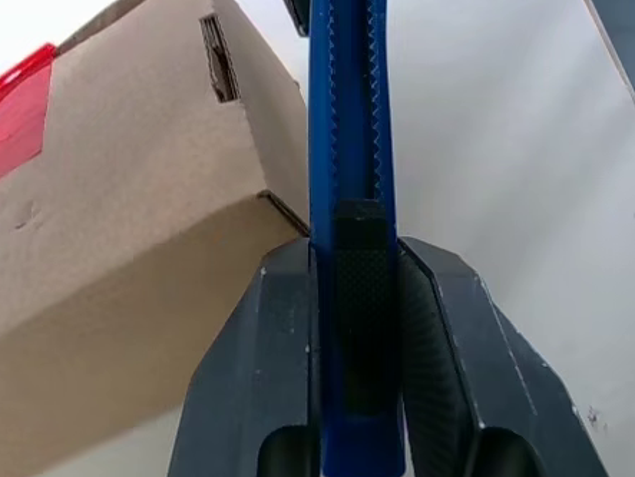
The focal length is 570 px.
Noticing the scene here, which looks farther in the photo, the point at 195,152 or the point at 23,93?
the point at 23,93

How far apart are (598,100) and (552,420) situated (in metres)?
0.137

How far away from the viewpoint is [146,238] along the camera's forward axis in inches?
4.61

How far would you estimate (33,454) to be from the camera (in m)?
0.182

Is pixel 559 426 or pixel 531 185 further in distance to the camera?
pixel 531 185

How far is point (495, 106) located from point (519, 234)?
0.051 meters

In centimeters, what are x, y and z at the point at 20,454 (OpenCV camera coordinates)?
(-9.5, 6.9, 17.9)

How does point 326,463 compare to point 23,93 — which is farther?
point 23,93

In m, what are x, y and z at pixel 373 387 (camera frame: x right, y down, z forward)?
(0.008, 0.022, 0.085)

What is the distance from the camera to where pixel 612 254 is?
142 millimetres

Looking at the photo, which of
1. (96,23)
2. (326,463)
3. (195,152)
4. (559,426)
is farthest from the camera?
(96,23)

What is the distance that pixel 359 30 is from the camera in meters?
0.110

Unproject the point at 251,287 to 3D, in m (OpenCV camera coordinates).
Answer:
(-0.009, 0.007, 0.078)

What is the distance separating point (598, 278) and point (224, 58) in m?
0.108

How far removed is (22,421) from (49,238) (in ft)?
0.202

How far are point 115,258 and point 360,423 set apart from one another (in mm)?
64

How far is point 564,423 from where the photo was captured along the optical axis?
6.1 centimetres

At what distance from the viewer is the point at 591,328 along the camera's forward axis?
0.135 metres

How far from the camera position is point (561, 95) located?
175mm

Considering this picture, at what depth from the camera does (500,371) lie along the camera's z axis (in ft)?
0.208

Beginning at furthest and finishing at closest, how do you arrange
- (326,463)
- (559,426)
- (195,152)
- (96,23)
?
(96,23)
(195,152)
(326,463)
(559,426)

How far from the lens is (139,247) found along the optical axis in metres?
0.117

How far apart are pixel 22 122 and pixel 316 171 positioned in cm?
12.0
